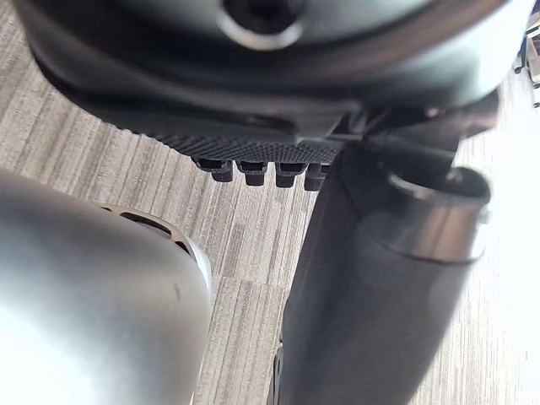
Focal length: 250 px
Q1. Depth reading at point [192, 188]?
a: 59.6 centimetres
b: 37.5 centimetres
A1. a

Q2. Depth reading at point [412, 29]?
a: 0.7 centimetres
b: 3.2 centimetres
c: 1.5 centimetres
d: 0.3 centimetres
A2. b

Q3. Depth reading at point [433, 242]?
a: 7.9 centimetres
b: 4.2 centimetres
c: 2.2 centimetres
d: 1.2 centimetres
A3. b

